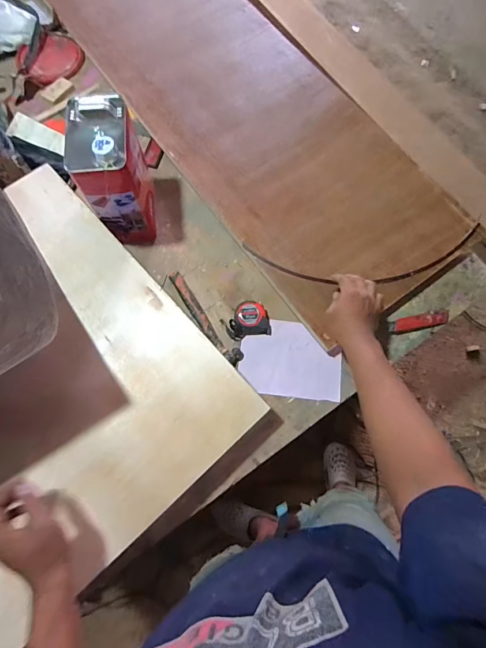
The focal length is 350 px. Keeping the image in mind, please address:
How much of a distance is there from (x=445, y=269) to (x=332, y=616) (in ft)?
2.47

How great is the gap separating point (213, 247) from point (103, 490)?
0.54 m

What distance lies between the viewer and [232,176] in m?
0.85

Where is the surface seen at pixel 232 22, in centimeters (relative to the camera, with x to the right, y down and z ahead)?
(-3.0, -88.4, 103.1)

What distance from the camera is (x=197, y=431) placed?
0.62 m

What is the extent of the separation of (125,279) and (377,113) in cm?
191.6

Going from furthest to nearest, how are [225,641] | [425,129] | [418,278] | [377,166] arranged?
[425,129]
[377,166]
[418,278]
[225,641]

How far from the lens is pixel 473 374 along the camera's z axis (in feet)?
5.34

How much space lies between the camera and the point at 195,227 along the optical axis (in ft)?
2.76

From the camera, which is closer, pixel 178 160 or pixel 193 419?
pixel 193 419

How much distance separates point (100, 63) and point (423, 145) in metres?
1.73

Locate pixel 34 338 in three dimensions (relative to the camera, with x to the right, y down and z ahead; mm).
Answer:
(-314, 22, 535)

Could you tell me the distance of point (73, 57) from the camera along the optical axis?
1014mm

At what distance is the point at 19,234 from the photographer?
699 mm

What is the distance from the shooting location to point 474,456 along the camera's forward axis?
1.50 metres

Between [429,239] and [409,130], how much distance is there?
152.6cm

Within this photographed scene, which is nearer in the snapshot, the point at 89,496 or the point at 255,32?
the point at 89,496

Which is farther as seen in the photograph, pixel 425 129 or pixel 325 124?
pixel 425 129

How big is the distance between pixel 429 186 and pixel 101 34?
1.02 m

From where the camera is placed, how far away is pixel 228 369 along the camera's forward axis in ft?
2.14

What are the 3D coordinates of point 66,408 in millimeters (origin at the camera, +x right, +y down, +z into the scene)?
(-318, 152, 640)

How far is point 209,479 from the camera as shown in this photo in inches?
25.94

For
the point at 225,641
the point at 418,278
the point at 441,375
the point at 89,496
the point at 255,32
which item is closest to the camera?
the point at 225,641
